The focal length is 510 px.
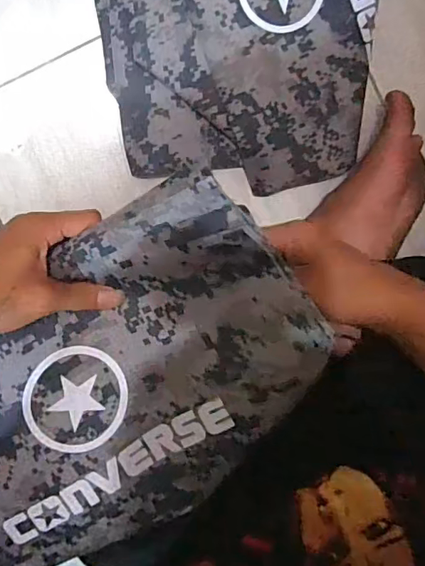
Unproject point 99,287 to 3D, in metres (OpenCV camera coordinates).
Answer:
(-0.085, 0.003, 0.377)

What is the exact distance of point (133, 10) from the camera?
1.466 feet

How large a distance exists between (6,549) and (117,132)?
0.367m

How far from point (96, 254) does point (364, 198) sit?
0.826 feet

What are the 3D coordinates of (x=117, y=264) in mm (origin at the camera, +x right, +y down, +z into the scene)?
(-69, -14, 365)

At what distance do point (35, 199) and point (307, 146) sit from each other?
27.2 centimetres

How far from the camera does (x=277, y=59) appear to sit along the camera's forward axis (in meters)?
0.460

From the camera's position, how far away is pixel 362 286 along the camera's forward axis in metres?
0.381

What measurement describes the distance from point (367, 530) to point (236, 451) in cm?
10.0

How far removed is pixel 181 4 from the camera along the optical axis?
1.460 ft

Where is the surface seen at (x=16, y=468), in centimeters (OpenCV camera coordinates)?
(-15.0, 13.8, 39.1)

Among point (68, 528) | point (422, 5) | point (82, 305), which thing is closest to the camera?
point (82, 305)

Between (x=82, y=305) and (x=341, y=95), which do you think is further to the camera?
(x=341, y=95)

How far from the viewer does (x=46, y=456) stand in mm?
389

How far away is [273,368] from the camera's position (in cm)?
38.4

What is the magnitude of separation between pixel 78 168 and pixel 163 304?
18.9 centimetres

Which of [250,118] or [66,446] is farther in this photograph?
[250,118]

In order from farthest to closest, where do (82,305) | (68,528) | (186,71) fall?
1. (186,71)
2. (68,528)
3. (82,305)

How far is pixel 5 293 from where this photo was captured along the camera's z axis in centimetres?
33.0

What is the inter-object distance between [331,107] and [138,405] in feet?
1.050

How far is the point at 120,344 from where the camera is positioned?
0.397 m

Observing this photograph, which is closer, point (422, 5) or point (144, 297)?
point (144, 297)

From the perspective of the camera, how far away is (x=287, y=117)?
473mm
